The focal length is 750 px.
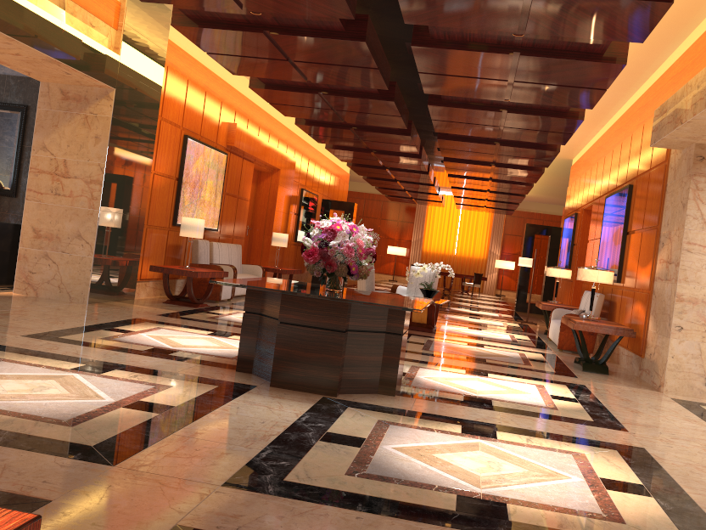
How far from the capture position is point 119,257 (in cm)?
1019

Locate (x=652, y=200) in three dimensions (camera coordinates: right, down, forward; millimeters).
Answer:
(3829, -818, 9549)

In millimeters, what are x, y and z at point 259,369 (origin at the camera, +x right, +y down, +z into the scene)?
(-752, 833, 6057)

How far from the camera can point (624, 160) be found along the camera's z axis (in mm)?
11900

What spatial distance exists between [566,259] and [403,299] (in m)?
11.8

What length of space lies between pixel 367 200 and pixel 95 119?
2434 centimetres

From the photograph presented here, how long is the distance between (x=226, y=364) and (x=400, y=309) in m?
1.82

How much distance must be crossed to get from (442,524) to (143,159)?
332 inches

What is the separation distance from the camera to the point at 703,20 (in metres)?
8.40

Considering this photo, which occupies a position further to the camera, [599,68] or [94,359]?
[599,68]

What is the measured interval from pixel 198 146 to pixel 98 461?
31.2ft

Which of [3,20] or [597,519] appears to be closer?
[597,519]

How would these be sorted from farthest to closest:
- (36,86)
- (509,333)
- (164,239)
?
(509,333) → (164,239) → (36,86)

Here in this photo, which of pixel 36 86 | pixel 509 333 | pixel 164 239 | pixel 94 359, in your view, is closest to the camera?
pixel 94 359

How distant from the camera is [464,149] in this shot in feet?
46.5

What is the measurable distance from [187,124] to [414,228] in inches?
853

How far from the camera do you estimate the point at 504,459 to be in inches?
175

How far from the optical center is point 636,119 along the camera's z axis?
1142 cm

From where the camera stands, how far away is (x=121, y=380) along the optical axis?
17.2 ft

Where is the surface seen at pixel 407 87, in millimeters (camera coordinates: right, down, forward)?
(991, -3219, 13541)

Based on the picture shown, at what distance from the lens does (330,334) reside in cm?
563

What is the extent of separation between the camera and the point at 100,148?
951 cm
